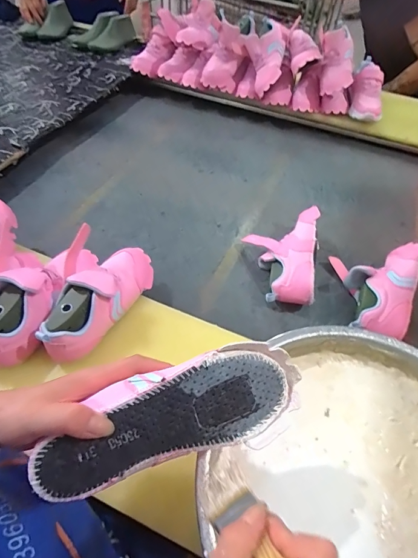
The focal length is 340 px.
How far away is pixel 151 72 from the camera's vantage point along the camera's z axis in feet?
3.504

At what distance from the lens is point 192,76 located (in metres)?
1.056

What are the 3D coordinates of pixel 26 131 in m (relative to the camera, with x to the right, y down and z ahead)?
(-0.451, -0.362, 0.837)

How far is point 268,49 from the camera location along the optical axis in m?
0.971

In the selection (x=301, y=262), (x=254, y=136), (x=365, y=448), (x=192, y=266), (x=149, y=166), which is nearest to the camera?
(x=365, y=448)

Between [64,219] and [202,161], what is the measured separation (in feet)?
1.248

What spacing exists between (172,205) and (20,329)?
0.444m

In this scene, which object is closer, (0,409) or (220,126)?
(0,409)

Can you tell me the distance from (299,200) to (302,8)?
1.464 m

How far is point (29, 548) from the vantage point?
0.854 feet

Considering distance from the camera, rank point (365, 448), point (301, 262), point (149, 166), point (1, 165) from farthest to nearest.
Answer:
1. point (149, 166)
2. point (1, 165)
3. point (301, 262)
4. point (365, 448)

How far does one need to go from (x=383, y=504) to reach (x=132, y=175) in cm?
80.1

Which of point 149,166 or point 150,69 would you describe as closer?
point 149,166

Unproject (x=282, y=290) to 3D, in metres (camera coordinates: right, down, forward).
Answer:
(0.128, 0.020, 0.594)

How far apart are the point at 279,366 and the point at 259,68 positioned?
96.0 centimetres

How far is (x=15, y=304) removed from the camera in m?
0.460

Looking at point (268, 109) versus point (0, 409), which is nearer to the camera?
point (0, 409)

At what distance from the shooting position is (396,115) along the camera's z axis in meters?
0.981

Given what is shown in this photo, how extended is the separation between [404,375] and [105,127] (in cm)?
96.7

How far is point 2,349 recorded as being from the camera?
439mm

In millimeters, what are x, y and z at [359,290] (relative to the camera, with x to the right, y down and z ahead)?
(281, 22, 635)

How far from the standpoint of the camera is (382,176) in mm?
875

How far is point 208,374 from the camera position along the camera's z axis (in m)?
0.273
